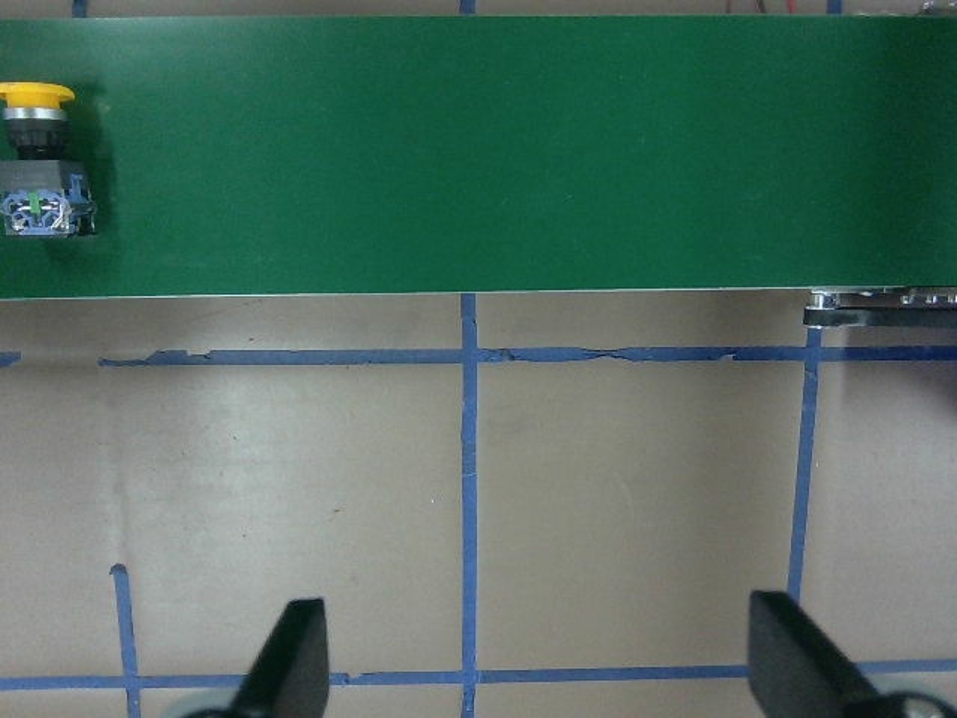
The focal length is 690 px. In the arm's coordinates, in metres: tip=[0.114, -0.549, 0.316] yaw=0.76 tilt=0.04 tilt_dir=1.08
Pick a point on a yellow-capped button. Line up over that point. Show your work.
Yellow-capped button: at (48, 96)
Where the gripper would land: (485, 403)
Error right in the image ~ -0.227 m
Error up in the image ~ 0.182 m
Image right, in the arm's axes = (cos(yaw), sin(yaw)) = (cos(0.76), sin(0.76)) = (0.725, 0.689)
Image up, in the arm's axes = (-sin(yaw), cos(yaw)) = (-0.689, 0.725)
Move = error right * image right + error up * image up = -0.227 * (0.725, 0.689) + 0.182 * (-0.689, 0.725) = (-0.290, -0.024) m
Goal = tip + move = (0.114, -0.549) + (-0.290, -0.024) = (-0.176, -0.573) m
Length of the move = sqrt((-0.290)**2 + (-0.024)**2) = 0.291 m
Already lined up (within 0.02 m)? 0.291 >= 0.02, so no
